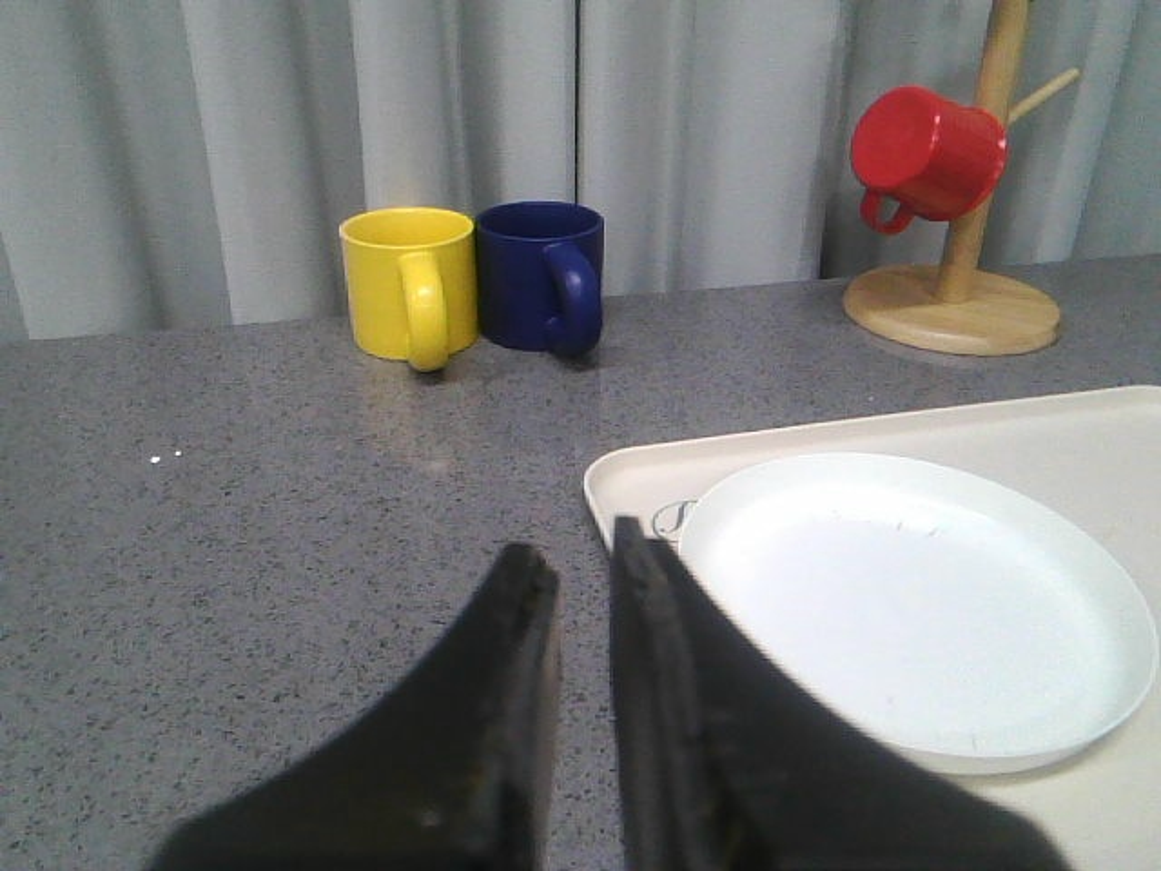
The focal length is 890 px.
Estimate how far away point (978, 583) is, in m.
0.392
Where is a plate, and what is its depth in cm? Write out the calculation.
Pixel: (929, 599)
Edges: (737, 473), (1116, 725)
Size in pixels = √((1116 - 737)² + (725 - 473)²) = 455 px
Physical size ≈ 18.1 cm
Depth = focal length × physical size / size in pixels = 890 × 18.1 / 455 = 35.4 cm
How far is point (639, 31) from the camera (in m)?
0.614
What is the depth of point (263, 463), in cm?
48.2
